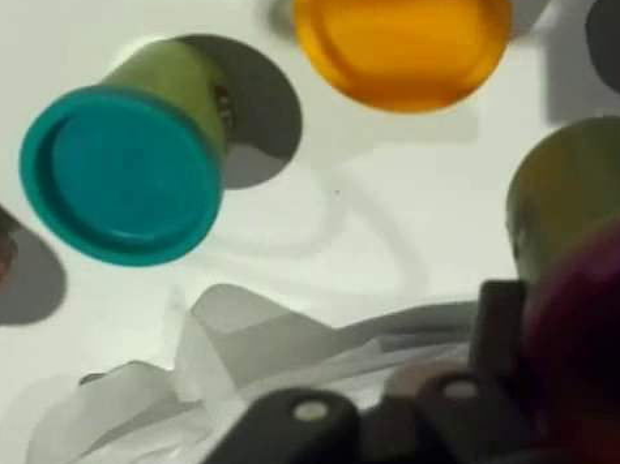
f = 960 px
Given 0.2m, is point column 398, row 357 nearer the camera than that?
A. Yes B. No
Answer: B
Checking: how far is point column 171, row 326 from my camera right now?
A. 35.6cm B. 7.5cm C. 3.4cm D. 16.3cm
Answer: A
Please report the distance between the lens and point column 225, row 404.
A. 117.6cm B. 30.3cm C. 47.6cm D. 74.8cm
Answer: B
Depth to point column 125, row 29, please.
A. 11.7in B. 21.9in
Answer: A
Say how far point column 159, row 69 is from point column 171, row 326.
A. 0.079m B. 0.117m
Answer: B
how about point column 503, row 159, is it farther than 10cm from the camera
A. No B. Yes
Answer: B
